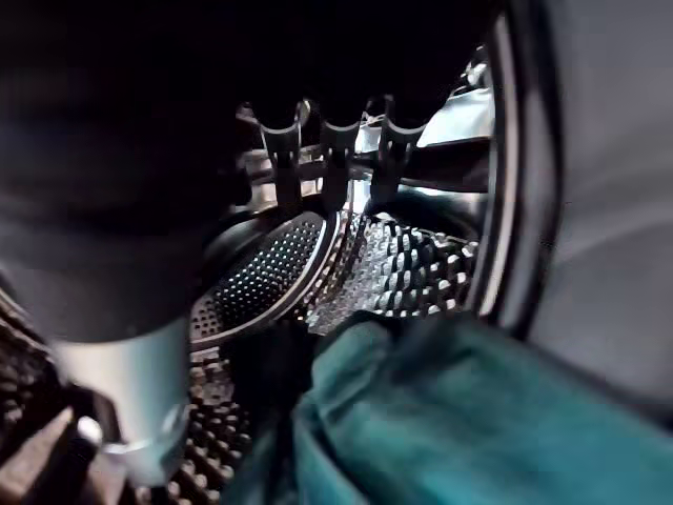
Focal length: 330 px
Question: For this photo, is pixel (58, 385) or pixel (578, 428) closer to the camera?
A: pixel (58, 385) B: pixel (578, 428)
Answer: B

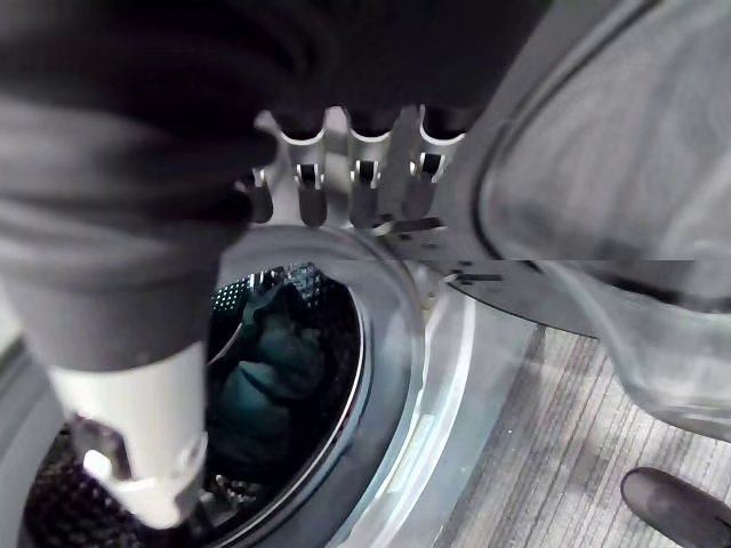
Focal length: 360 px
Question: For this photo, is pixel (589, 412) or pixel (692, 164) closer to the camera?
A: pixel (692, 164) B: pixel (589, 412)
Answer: A

